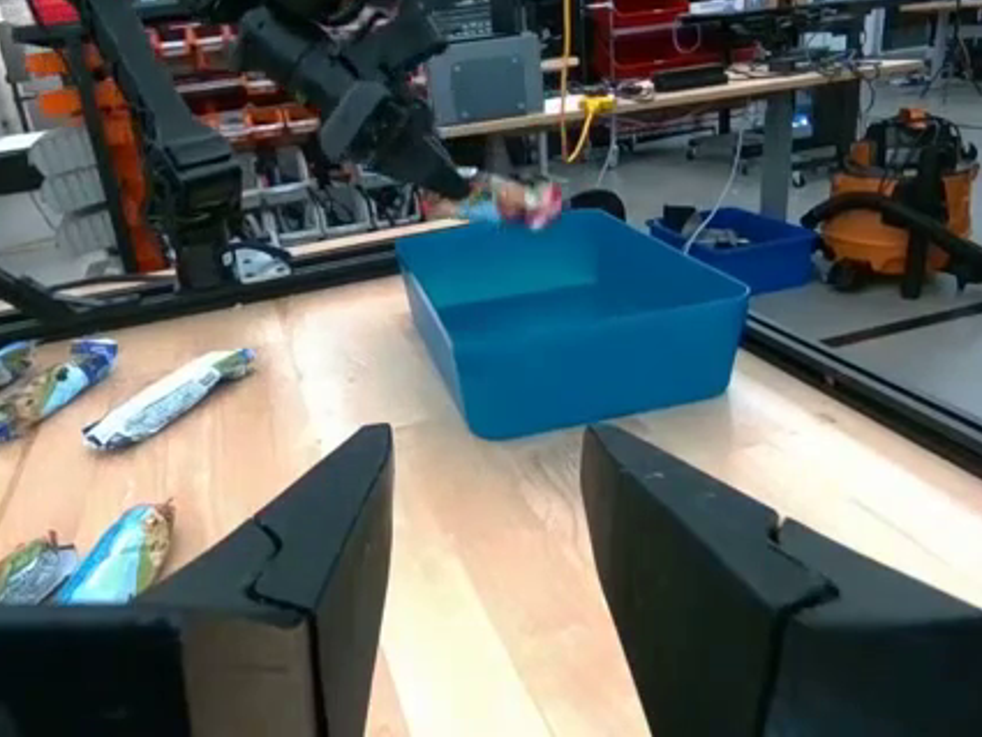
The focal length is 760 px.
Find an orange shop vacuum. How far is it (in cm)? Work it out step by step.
Location: (893, 218)
Opposite edges: (871, 125), (920, 292)
Apparent span = √((920 - 871)² + (292 - 125)²) = 174 px
Physical span ≈ 56.5 cm
Distance from the camera = focal length × physical span / apparent span = 760 × 56.5 / 174 = 246.8 cm
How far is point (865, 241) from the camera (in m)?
2.471
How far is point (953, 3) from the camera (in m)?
4.452
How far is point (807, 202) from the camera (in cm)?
322.5
